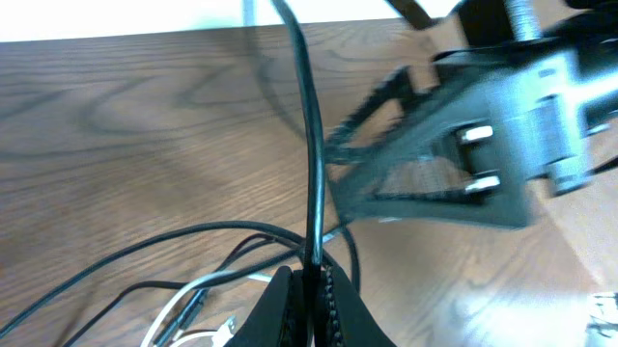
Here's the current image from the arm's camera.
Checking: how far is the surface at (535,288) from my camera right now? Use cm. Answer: About 61.0 centimeters.
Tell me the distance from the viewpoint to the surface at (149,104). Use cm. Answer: About 36.2 centimeters.
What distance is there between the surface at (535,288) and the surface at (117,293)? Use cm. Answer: About 70.8 centimeters.
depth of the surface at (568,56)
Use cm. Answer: About 11.1 centimeters.
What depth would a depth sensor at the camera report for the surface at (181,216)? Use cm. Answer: About 33.1 centimeters.
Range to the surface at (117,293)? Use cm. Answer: About 27.8 centimeters.
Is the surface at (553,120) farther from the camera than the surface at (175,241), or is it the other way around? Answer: The surface at (175,241).
